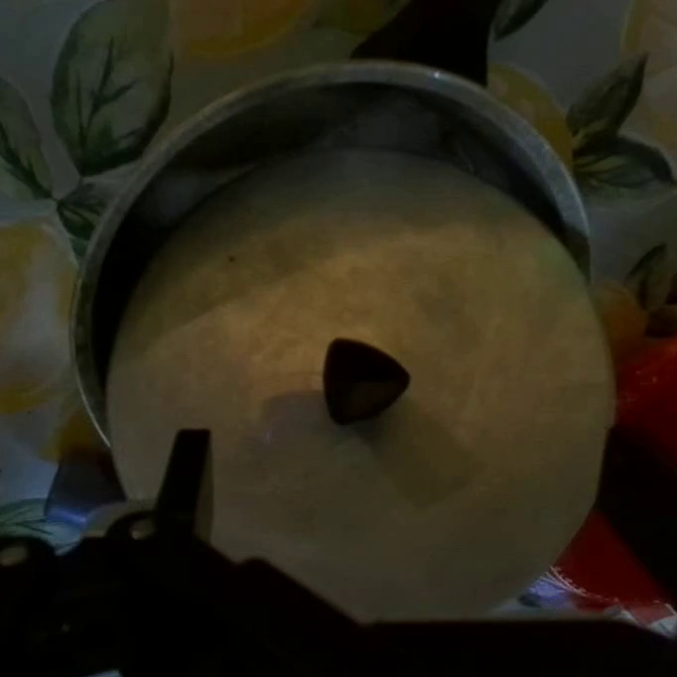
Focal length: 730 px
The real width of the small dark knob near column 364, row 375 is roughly 0.021 m.
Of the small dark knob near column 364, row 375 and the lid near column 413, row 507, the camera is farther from the lid.
